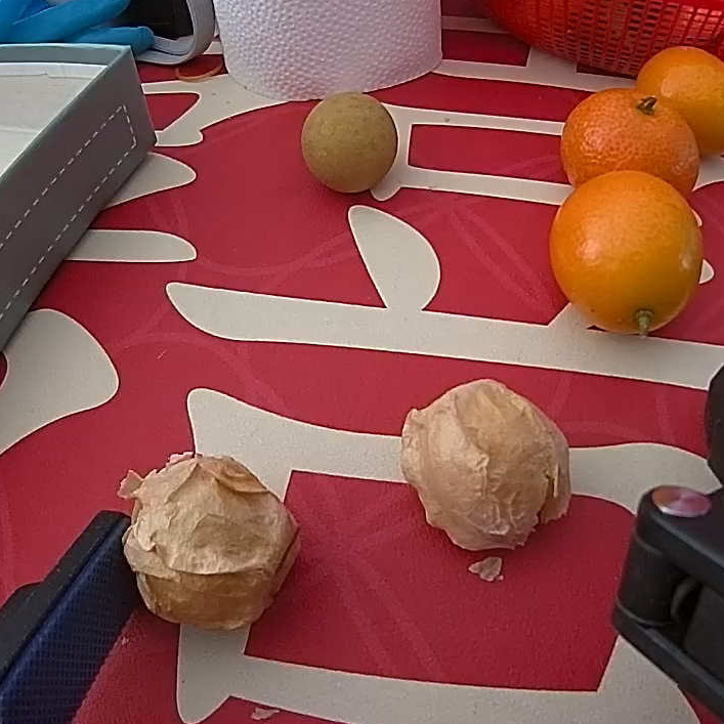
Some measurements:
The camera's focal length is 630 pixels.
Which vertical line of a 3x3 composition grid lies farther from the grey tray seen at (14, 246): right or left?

right

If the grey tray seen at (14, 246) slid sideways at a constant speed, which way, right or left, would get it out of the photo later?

right

